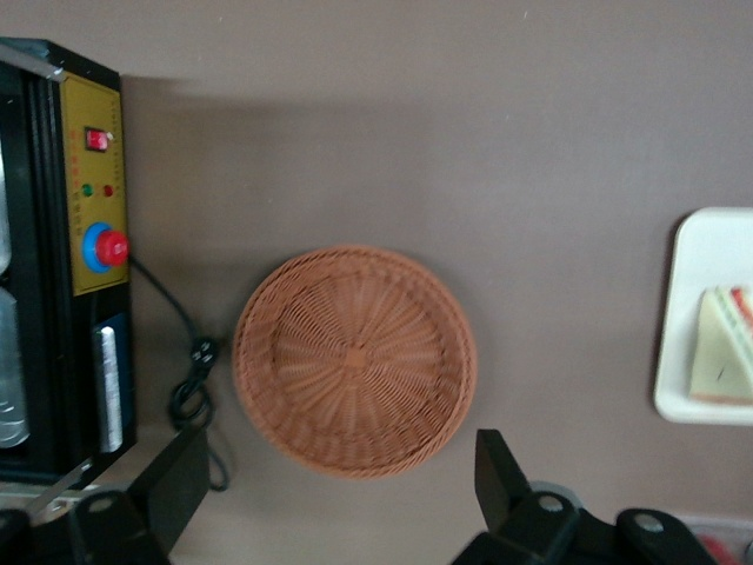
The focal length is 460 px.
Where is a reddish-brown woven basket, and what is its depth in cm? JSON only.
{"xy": [354, 350], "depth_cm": 58.2}
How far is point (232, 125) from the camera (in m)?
0.557
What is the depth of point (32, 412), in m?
0.494
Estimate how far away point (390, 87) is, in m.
0.538
